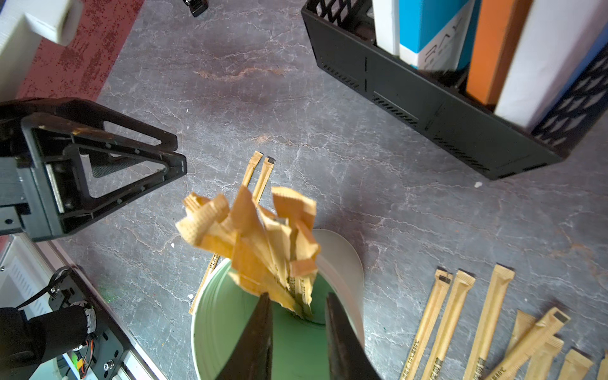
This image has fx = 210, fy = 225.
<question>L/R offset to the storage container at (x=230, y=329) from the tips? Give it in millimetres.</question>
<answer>My estimate is 56 mm left.</answer>
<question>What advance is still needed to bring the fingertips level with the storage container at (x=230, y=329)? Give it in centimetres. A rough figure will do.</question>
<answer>Approximately 4 cm.</answer>
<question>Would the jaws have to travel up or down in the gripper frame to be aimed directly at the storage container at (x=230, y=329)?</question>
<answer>You'd move down.</answer>
